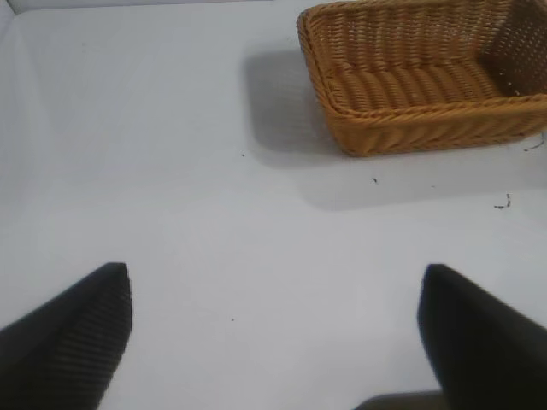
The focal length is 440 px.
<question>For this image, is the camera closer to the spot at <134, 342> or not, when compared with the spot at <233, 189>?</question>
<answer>yes</answer>
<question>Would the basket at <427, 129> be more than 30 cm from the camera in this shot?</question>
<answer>yes</answer>
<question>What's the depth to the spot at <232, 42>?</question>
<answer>about 55.5 cm</answer>
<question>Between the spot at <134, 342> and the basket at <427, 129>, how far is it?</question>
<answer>about 29.4 cm</answer>
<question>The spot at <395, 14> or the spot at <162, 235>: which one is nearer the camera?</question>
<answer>the spot at <162, 235></answer>
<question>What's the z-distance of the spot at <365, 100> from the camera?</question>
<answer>about 47.1 cm</answer>
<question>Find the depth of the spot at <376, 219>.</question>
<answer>about 39.2 cm</answer>
